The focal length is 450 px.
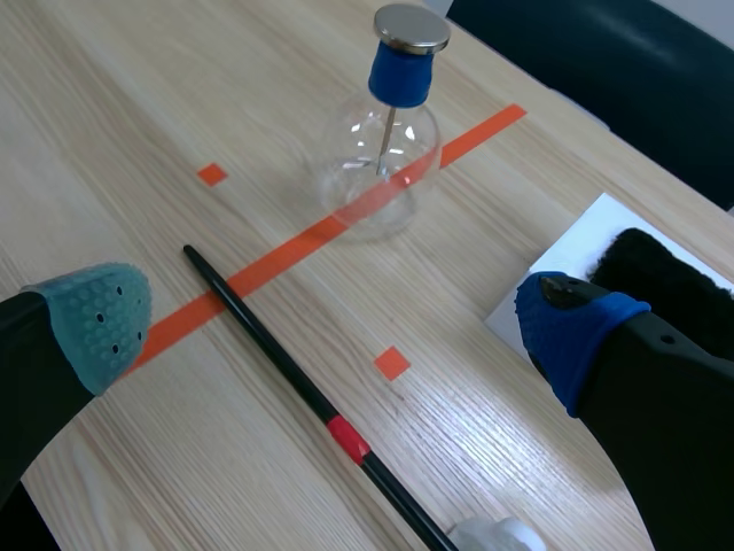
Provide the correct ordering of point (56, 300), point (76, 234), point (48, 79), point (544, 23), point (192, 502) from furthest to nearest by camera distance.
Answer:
point (544, 23), point (48, 79), point (76, 234), point (192, 502), point (56, 300)

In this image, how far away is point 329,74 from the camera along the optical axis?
1.546ft

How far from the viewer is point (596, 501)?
28.8 centimetres

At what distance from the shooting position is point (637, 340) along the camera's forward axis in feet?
0.25

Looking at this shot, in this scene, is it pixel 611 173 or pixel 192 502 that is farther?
pixel 611 173

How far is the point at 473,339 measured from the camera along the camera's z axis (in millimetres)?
336

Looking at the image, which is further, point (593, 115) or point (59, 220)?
point (593, 115)

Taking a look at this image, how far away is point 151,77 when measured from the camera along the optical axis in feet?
1.39

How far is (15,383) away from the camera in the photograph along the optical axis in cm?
7.6

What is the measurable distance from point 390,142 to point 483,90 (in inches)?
10.16

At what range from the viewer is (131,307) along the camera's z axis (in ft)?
0.33

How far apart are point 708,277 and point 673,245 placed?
0.102 ft

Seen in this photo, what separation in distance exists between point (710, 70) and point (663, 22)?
0.266ft

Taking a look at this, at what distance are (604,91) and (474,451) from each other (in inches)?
19.61

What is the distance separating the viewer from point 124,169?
36.2 centimetres

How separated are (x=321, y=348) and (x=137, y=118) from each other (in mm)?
268

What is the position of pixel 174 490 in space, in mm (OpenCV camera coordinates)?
(-113, 124, 252)

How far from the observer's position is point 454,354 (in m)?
0.33

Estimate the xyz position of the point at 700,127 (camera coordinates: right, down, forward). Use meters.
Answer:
(0.380, -0.169, 0.516)

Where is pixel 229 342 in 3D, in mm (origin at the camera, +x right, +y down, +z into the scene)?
(-98, 47, 303)

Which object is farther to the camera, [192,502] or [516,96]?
[516,96]

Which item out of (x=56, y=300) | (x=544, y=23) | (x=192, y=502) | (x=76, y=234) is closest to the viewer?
(x=56, y=300)

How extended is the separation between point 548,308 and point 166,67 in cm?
46.5
